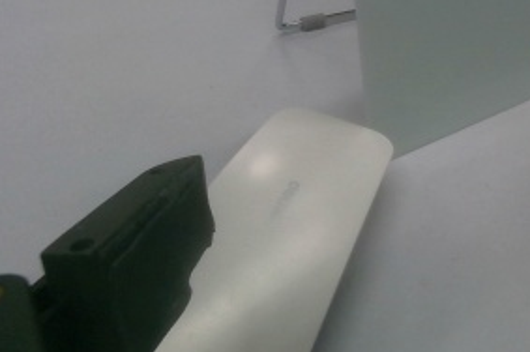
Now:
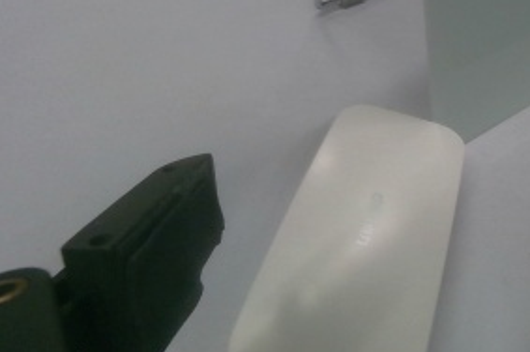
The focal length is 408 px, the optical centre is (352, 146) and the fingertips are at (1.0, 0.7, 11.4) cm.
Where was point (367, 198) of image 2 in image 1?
[284, 187]
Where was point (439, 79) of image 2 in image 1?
[371, 86]
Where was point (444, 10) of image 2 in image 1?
[378, 19]
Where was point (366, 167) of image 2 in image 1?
[288, 160]
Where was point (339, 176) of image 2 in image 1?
[261, 167]
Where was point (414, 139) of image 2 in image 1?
[343, 140]
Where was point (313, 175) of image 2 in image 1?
[234, 164]
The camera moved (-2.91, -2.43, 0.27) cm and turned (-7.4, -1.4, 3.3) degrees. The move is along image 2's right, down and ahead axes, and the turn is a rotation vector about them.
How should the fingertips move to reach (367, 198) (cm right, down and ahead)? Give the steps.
Match in image 1: (284, 187)
Lens distortion: small
Without the rotation = (284, 187) rotated by (7.4, 1.4, -3.3) degrees = (295, 138)
Parallax in x = 295 - 367 = -72 px
Pixels from centre = 295 - 352 = -57 px
Depth = (focal length · move right - pixels from centre · move ahead) / parallax = (408 · (-2.91) - (-57) · 0.27) / (-72) = (-1187.28 - (-15.39)) / (-72) = -1171.89 / (-72) = 16.3 cm
Right of the camera = (x - centre x) · depth / focal length = (367 - 352) · 16.3 / 408 = 0.6 cm
Down from the camera = (y - centre y) · depth / focal length = (198 - 146) · 16.3 / 408 = 2.1 cm
From the fingertips = (right, down, depth) - fingertips = (0.6, 2.1, 16.3) - (1.0, 0.7, 11.4) = (-0.4, 1.4, 4.9) cm
Would the fingertips close on that exact spot? no
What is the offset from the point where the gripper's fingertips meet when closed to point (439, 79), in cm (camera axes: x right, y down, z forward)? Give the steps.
Match in image 1: (371, 86)
Lens distortion: small
Without the rotation = (371, 86) rotated by (7.4, 1.4, -3.3) degrees = (377, 29)
Parallax in x = 377 - 439 = -62 px
Pixels from centre = 377 - 352 = 25 px
Depth = (focal length · move right - pixels from centre · move ahead) / parallax = (408 · (-2.91) - 25 · 0.27) / (-62) = (-1187.28 - 6.75) / (-62) = -1194.03 / (-62) = 19.3 cm
Right of the camera = (x - centre x) · depth / focal length = (439 - 352) · 19.3 / 408 = 4.1 cm
Down from the camera = (y - centre y) · depth / focal length = (79 - 146) · 19.3 / 408 = -3.2 cm
From the fingertips = (right, down, depth) - fingertips = (4.1, -3.2, 19.3) - (1.0, 0.7, 11.4) = (3.1, -3.9, 7.9) cm
Would the fingertips close on that exact spot? no
